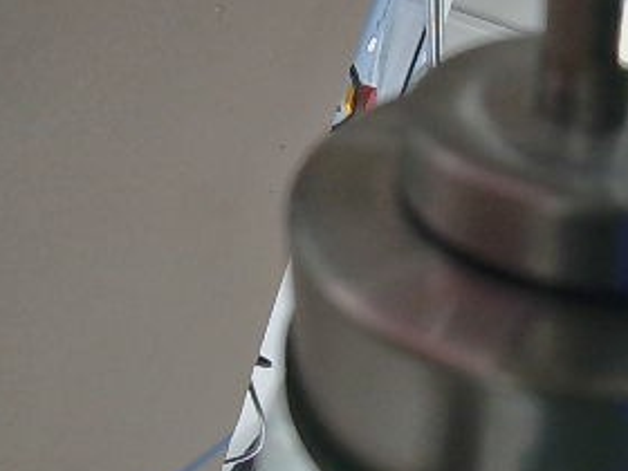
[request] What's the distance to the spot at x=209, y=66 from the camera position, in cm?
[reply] approx. 47 cm
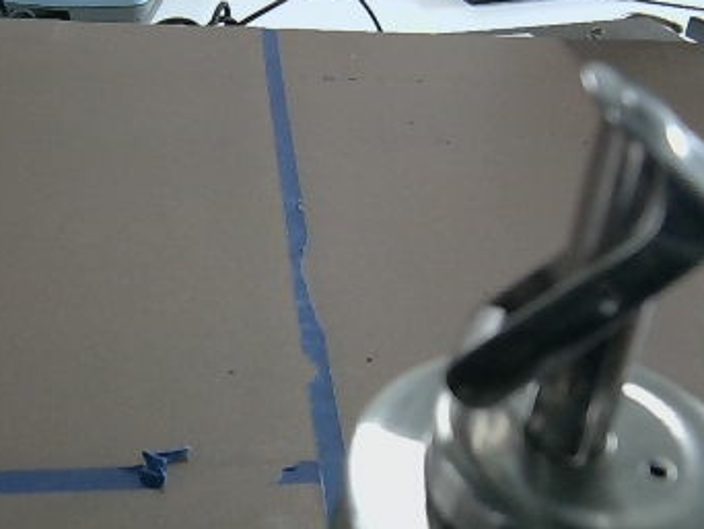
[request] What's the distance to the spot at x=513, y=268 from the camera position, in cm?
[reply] approx. 44 cm
